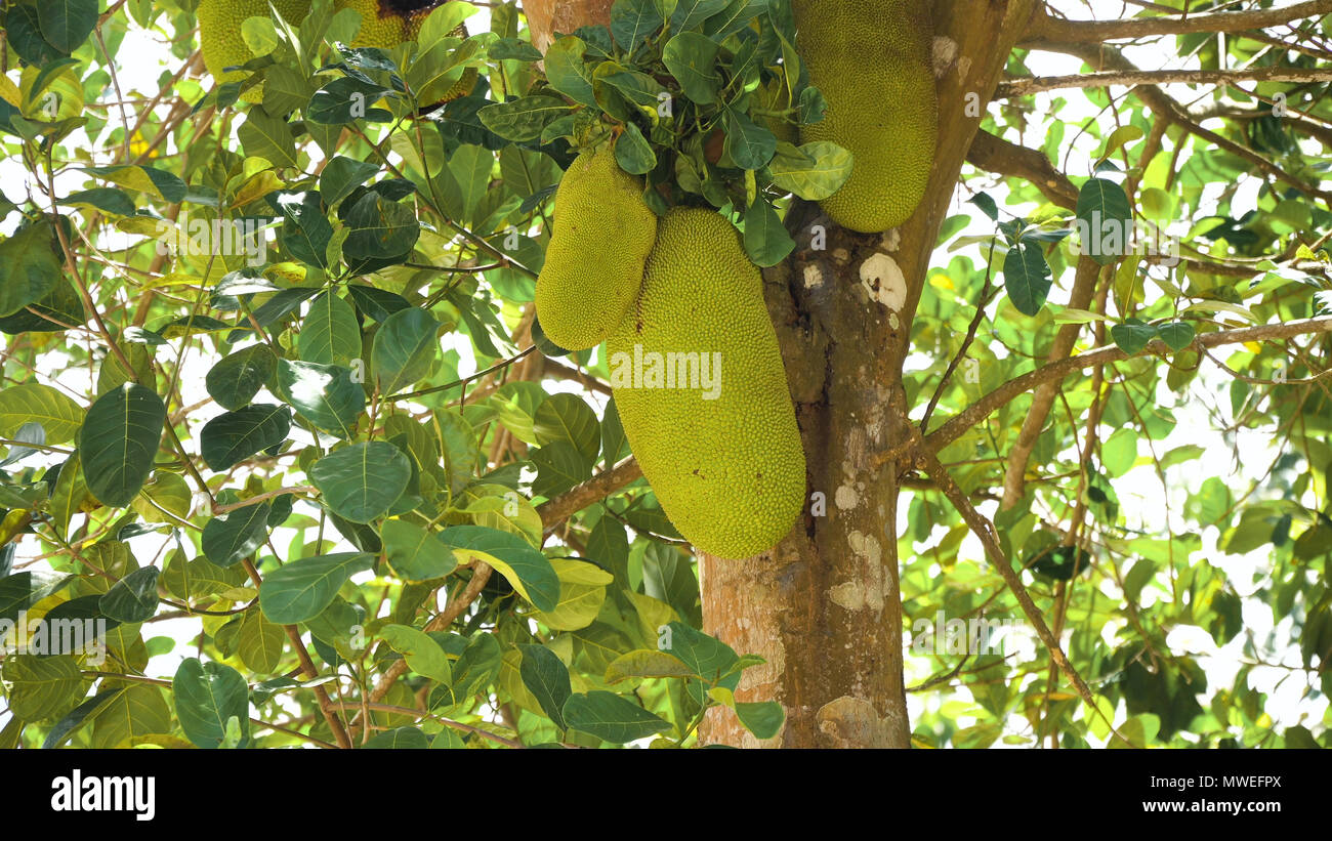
In camera coordinates, the leaf seen at (507,560) has a depth of 1.79 m.
The distance of the jackfruit seen at (707,391) from point (747,23) is about 0.44 m.
Of the two, point (231,701) and the jackfruit seen at (707,391), the one nearest the camera is point (231,701).
In the real scene, the green leaf seen at (121,442) and the leaf seen at (507,560) are separated by 0.49 m, point to point.
Looking through the camera, the green leaf seen at (121,442) is about 1.96 m away.
Looking through the camera, point (858,85) is about 2.29 m away.
The estimated depth of point (600,204) from the camera is 2.13 m.
Judging by eye, point (747,23) is 2.11 m from the camera.
